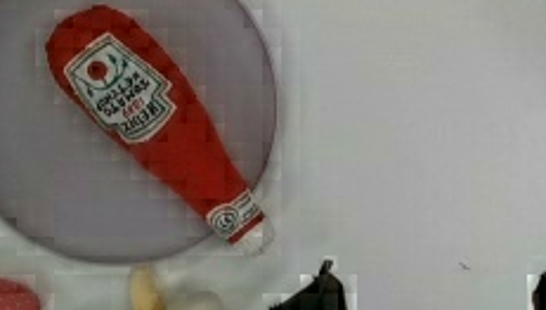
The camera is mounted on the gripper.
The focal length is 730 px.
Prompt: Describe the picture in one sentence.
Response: A red ketchup bottle, apparently a soft or toy one, lies on a round greyish-lilac plate on a white surface, with parts of other objects and dark gripper tips at the bottom edge.

Prompt: Looking at this photo, what's the depth of the ketchup seen at (150, 126)? Give it in mm.
Response: 523

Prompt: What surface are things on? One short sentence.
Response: Things are on a plain white or light grey surface.

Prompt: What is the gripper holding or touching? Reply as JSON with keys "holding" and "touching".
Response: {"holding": null, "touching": null}

Prompt: How far would I have to move to get from the spot at pixel (48, 169) to the ketchup seen at (150, 126) in a straight line? Give it in mm.
Response: 92

Prompt: The greyish-lilac plate seen at (27, 164) is how far from the camera? Give it in mm.
Response: 551

